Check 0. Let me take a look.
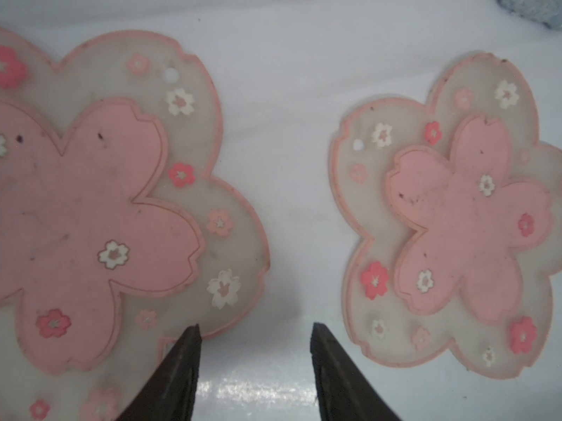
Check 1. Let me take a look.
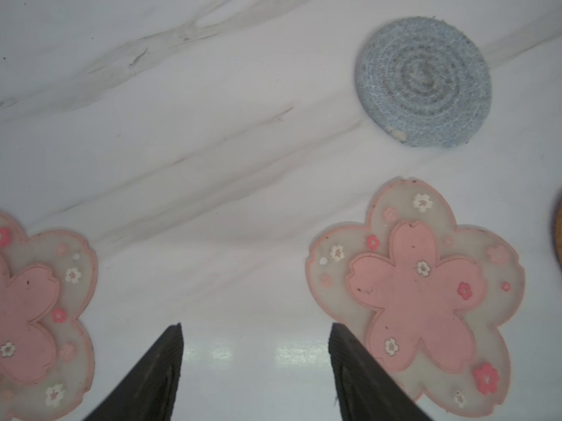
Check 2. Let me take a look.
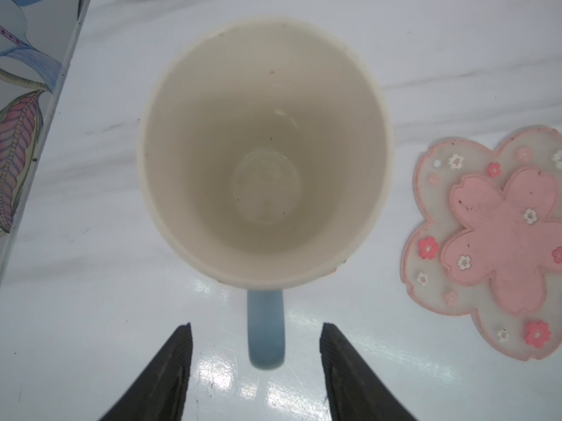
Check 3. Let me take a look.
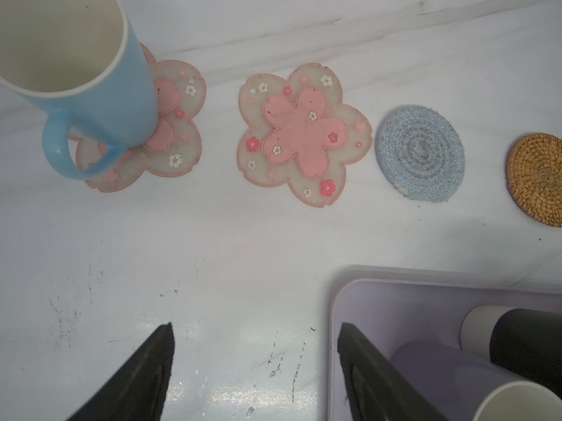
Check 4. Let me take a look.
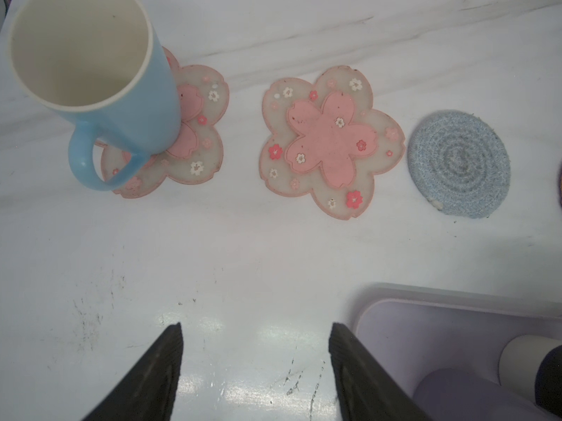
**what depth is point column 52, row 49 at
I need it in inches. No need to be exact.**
5 in

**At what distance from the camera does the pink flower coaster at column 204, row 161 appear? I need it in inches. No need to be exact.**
9 in

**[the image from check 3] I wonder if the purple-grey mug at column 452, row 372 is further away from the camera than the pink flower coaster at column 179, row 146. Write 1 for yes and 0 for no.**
0

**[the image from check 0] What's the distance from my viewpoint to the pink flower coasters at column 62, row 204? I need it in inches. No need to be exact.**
3 in

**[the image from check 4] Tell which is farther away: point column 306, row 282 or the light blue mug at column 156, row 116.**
point column 306, row 282

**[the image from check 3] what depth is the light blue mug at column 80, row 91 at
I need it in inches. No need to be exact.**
5 in

